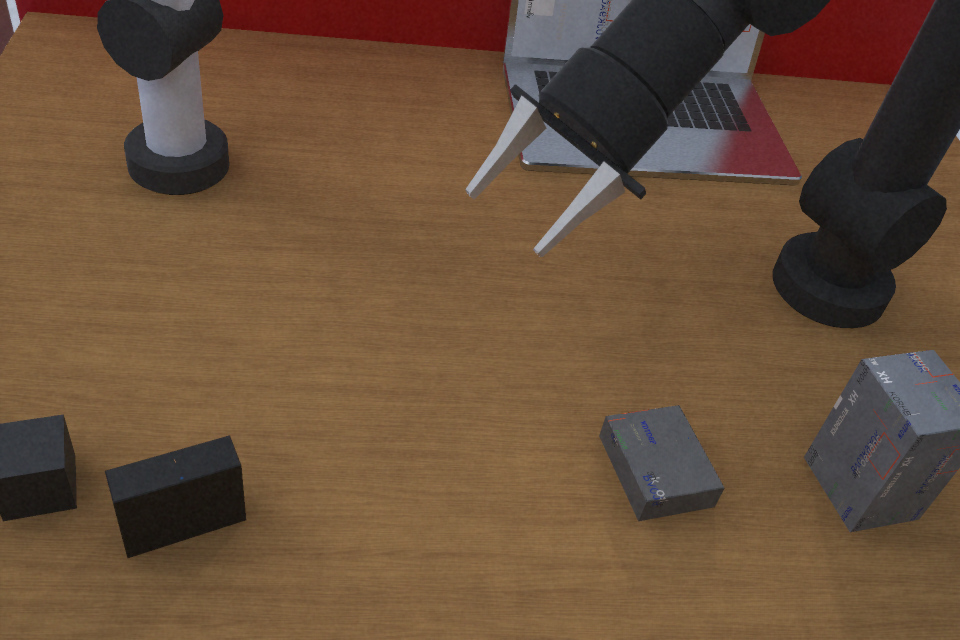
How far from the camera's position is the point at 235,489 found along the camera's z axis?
0.679 metres

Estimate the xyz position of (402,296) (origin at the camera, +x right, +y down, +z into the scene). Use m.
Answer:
(-0.074, -0.023, 0.907)

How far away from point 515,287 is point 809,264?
0.301m

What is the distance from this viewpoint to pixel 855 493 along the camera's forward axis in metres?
0.759

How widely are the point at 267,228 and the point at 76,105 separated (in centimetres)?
30.4

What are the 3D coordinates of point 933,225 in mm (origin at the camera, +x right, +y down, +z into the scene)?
(431, -90, 899)

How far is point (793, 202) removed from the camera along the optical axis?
3.613ft

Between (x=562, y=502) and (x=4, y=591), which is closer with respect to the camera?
(x=4, y=591)

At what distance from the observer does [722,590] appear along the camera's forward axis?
0.718 m

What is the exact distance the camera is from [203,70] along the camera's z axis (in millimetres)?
1149

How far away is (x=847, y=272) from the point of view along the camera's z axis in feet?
3.051

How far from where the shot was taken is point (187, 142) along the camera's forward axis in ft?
3.139

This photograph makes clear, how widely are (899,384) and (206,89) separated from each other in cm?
82.4

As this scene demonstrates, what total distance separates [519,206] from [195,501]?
0.506 m

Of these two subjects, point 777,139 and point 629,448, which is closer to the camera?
point 629,448

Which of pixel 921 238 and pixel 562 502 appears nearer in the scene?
pixel 562 502

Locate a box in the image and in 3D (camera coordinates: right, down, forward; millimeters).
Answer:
[177, 495], at (-209, 121, 654)

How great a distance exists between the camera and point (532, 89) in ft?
3.898
